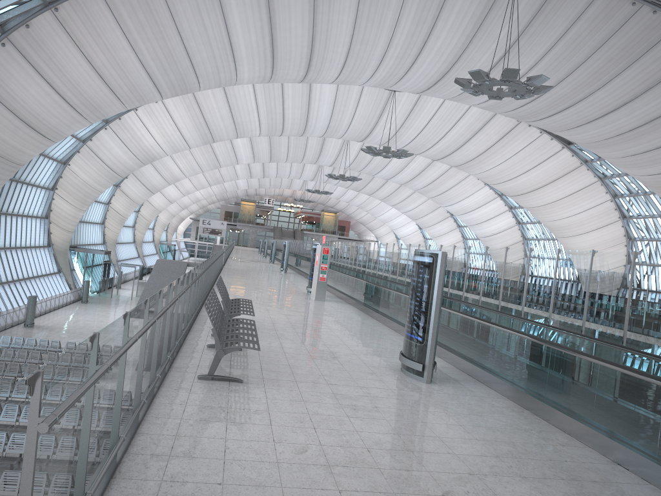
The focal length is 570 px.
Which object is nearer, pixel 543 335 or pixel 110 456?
pixel 110 456

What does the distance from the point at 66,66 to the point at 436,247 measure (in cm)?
1979

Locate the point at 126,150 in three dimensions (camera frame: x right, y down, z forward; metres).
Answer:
(-16.06, -7.69, 45.01)

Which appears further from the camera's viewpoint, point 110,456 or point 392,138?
point 392,138

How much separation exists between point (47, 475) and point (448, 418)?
4627 millimetres

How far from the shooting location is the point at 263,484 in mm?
4085

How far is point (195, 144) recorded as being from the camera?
49071mm

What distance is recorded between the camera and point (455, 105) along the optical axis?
146 ft

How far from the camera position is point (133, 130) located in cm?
4358

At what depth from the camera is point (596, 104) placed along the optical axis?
31752 mm

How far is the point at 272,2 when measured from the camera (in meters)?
25.8

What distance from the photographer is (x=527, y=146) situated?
155 ft

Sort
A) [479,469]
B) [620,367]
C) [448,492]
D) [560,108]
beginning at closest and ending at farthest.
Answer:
[448,492], [479,469], [620,367], [560,108]

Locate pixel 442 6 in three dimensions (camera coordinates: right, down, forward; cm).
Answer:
(517, -1113, 2642)

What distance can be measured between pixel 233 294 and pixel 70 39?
1546 centimetres

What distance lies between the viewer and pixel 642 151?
113ft

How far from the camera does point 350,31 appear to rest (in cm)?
2788

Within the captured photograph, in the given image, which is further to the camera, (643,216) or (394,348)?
(643,216)

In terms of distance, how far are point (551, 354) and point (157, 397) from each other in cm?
465

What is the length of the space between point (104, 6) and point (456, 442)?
80.7 ft

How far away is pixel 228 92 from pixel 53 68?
18.0 m

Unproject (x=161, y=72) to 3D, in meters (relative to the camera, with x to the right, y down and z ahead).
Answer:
(-8.44, -8.76, 28.51)

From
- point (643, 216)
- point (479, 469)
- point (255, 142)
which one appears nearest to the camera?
point (479, 469)
